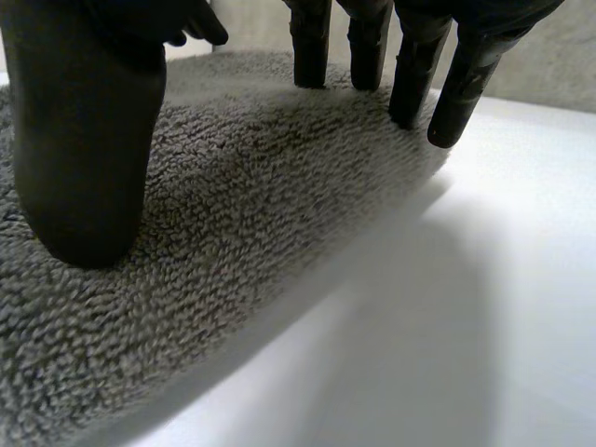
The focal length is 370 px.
Compute the depth of the surface at 522,41 in camera coordinates.
A: 96 centimetres
B: 51 centimetres
B
Does the surface at 534,154 sit beyond the 40 centimetres mark from the camera?
A: Yes
B: No
B
Can you tell if the surface at 551,64 is more than 100 centimetres away from the camera?
A: No
B: Yes
A
Need depth of the surface at 249,20 from the camera.
A: 78 centimetres
B: 154 centimetres
A
From where the camera stands, is the surface at 494,89 or the surface at 237,16 closer?
A: the surface at 494,89
B: the surface at 237,16
A
how far between the surface at 522,41 and the surface at 249,20
A: 254 centimetres
B: 116 centimetres
C: 53 centimetres
D: 557 centimetres
C
Is the surface at 593,148 out past 15 centimetres from the camera?
A: No
B: Yes
B
